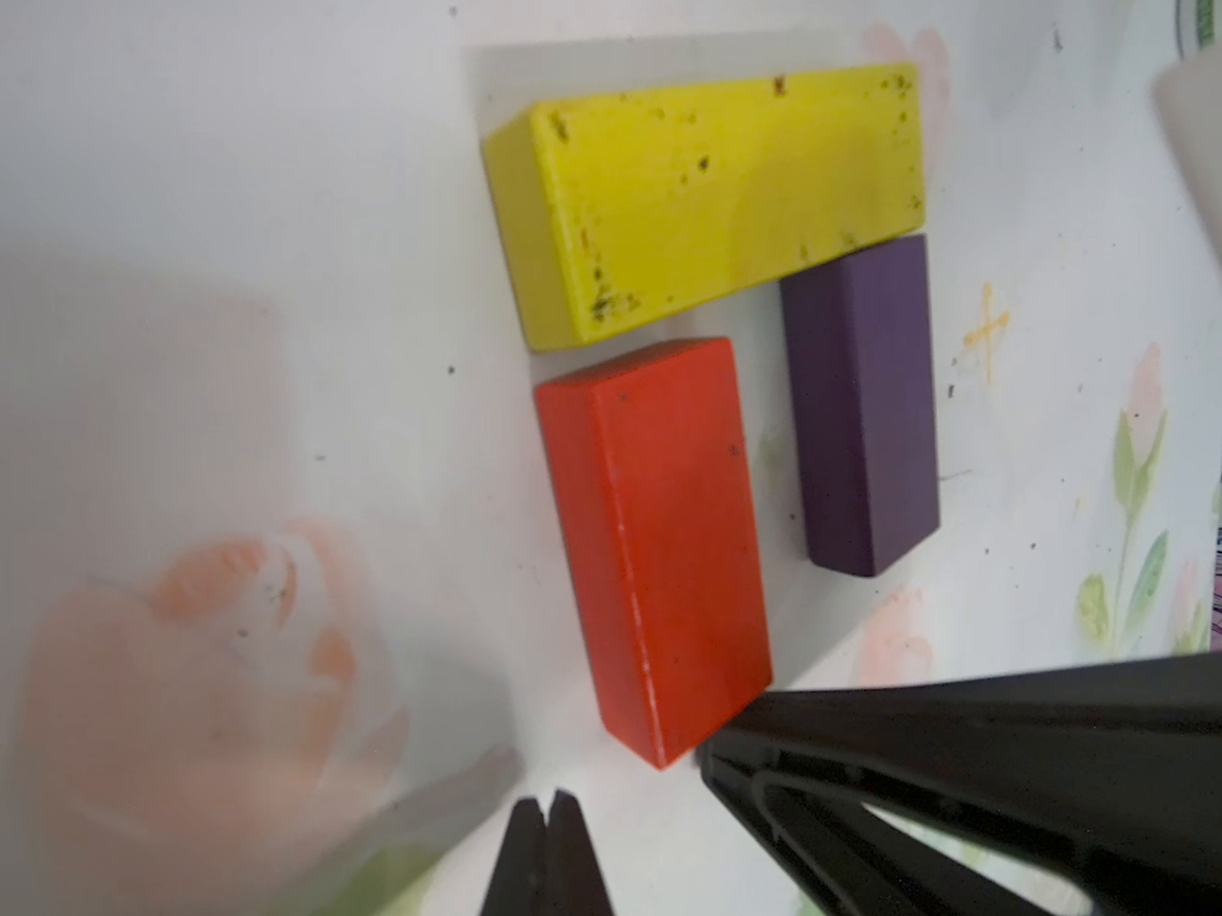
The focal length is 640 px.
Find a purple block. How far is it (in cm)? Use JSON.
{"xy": [859, 406], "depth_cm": 12.2}
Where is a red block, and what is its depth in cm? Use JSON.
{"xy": [656, 546], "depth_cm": 9.6}
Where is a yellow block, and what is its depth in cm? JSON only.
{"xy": [717, 201], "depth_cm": 9.6}
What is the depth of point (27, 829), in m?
0.071
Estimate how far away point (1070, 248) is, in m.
0.201
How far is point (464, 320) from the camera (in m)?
0.092
